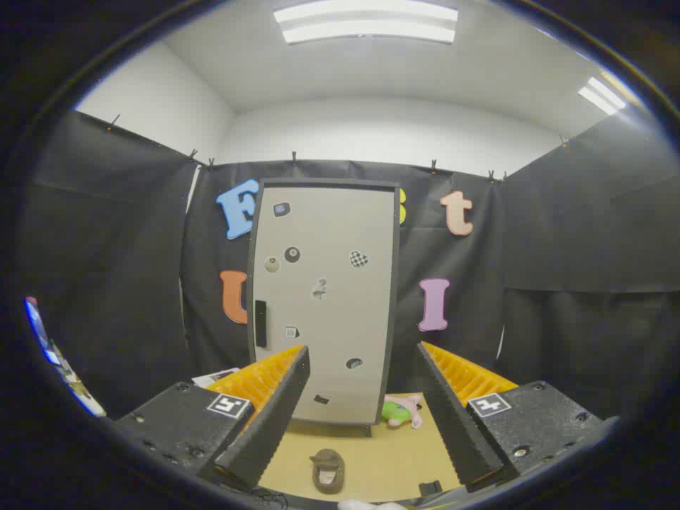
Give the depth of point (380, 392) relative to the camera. Roughly 52.9 cm.
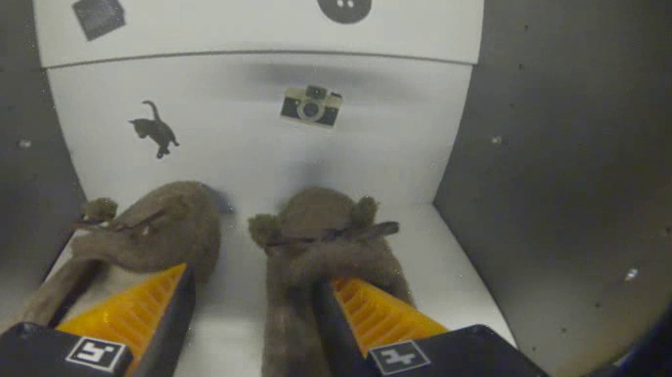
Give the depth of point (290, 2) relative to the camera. Roughly 18.0 cm.
